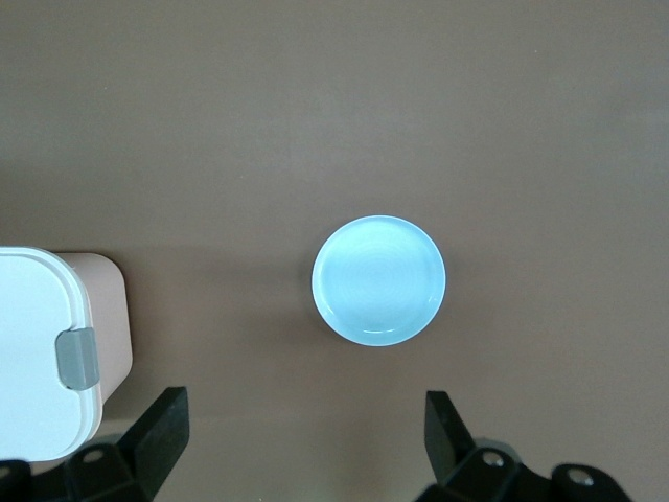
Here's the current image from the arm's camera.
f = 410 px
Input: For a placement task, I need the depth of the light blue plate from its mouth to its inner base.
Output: About 1.4 centimeters
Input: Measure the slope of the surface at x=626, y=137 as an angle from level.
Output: About 0 deg
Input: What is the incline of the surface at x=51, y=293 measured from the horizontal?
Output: About 4 deg
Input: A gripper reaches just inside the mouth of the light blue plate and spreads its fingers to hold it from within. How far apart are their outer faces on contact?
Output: About 17.2 centimeters
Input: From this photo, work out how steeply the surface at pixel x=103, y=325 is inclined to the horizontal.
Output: About 77 deg
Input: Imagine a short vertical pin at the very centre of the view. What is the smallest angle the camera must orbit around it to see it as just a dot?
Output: About 8 deg
